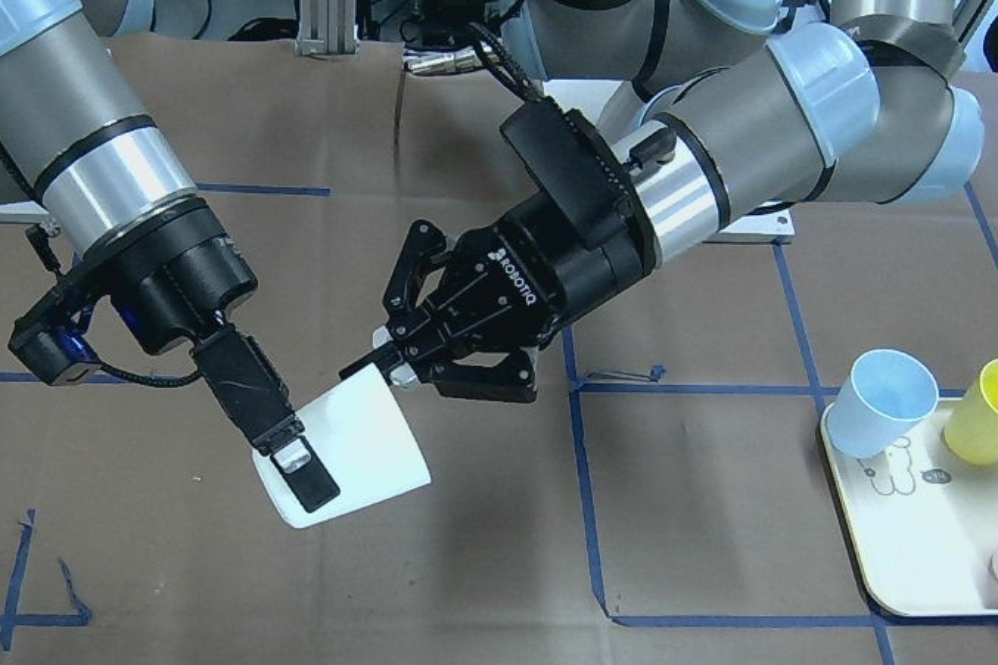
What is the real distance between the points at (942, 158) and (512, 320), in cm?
32.3
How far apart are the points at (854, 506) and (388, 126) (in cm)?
63.0
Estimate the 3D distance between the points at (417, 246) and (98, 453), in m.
0.441
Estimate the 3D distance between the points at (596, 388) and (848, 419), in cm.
22.5
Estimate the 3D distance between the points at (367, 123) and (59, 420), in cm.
48.3
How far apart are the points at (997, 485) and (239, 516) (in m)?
0.693
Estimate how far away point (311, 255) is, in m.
1.046
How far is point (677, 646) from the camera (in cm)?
85.5
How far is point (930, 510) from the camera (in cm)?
93.1
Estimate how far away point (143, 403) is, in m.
0.951
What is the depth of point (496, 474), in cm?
93.3
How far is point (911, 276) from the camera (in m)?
1.077
